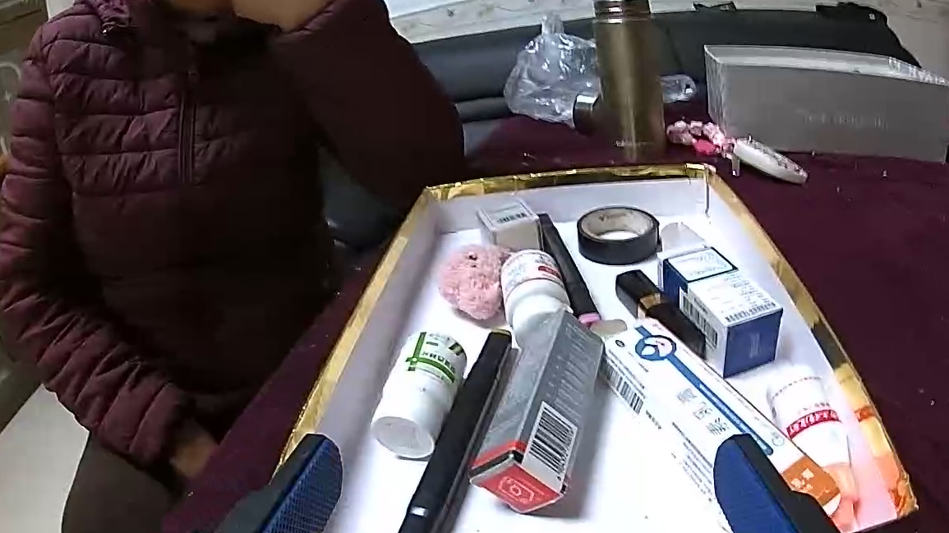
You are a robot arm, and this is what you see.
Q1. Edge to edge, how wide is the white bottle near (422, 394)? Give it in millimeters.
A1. ~31 mm.

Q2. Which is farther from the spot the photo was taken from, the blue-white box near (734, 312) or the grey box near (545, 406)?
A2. The blue-white box.

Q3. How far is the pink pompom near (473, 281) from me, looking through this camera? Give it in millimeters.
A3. ~293 mm.

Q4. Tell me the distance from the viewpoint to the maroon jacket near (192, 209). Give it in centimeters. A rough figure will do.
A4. ~37 cm.

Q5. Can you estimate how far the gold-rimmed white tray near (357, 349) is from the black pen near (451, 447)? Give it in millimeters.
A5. ~79 mm.

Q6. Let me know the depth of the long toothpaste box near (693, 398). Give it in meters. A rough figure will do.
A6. ~0.20 m.

